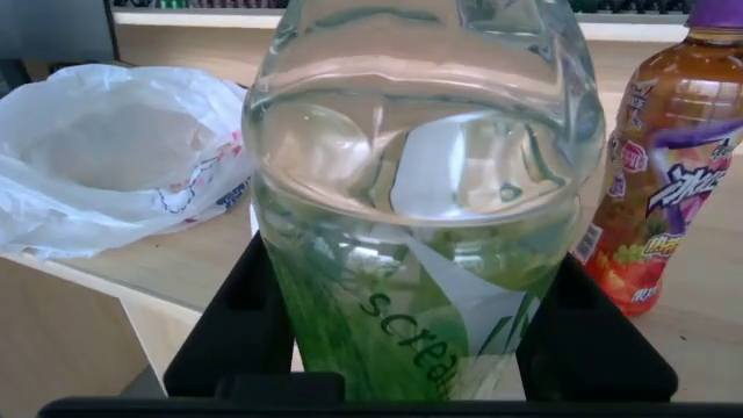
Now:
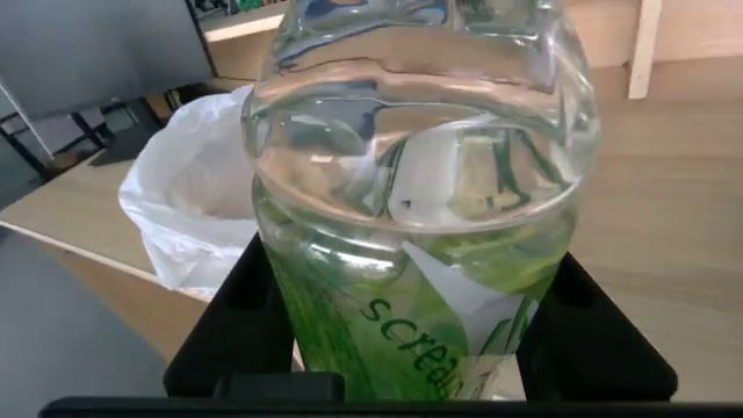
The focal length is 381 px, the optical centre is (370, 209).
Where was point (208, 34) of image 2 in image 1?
[118, 16]
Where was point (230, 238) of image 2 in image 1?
[91, 204]
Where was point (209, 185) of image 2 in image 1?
[81, 156]
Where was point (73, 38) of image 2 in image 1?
out of view
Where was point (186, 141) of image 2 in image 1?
[63, 103]
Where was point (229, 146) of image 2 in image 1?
[114, 122]
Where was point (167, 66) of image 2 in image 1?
[60, 34]
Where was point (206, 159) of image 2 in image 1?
[83, 128]
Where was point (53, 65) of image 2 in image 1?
out of view
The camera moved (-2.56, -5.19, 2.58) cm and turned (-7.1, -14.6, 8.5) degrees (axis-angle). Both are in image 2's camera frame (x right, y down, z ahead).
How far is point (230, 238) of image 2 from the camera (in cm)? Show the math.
Match in image 1: (91, 204)
Lens distortion: small
With the camera's turn undone = (91, 204) rotated by (7.1, 14.6, -8.5) degrees = (217, 190)
Disparity in y = 190 - 238 = -48 px
Pixels from centre = 190 - 209 = -19 px
Depth = (focal length * move down - pixels from centre * move ahead) / disparity = (381 * (-5.19) - (-19) * 2.58) / (-48) = (-1977.39 - (-49.02)) / (-48) = -1928.37 / (-48) = 40.2 cm
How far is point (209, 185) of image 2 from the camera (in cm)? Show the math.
Match in image 1: (81, 156)
Lens distortion: small
With the camera's turn undone = (81, 156) rotated by (7.1, 14.6, -8.5) degrees = (201, 150)
Disparity in y = 150 - 185 = -35 px
Pixels from centre = 150 - 209 = -59 px
Depth = (focal length * move down - pixels from centre * move ahead) / disparity = (381 * (-5.19) - (-59) * 2.58) / (-35) = (-1977.39 - (-152.22)) / (-35) = -1825.17 / (-35) = 52.1 cm
